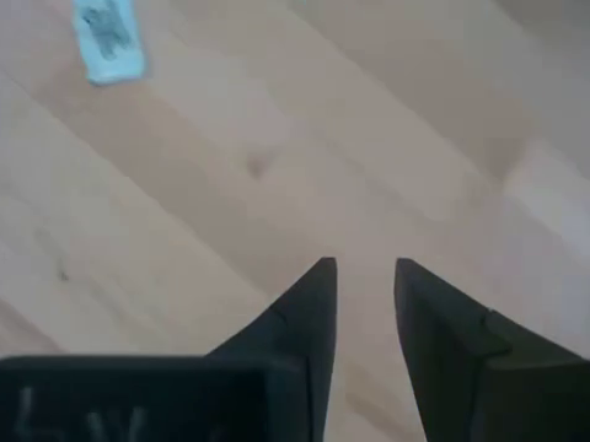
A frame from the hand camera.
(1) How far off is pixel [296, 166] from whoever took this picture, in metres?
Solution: The depth is 0.235 metres.
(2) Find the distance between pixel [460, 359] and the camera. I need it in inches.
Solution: I'd say 2.5 inches.
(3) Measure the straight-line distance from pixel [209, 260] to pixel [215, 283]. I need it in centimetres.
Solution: That's roughly 1.3 centimetres.
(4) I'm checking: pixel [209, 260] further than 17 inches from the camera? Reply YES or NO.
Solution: NO.
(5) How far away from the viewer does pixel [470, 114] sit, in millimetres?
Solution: Pixel [470, 114] sits about 240 millimetres away.
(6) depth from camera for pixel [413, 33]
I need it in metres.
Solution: Depth: 0.247 metres.
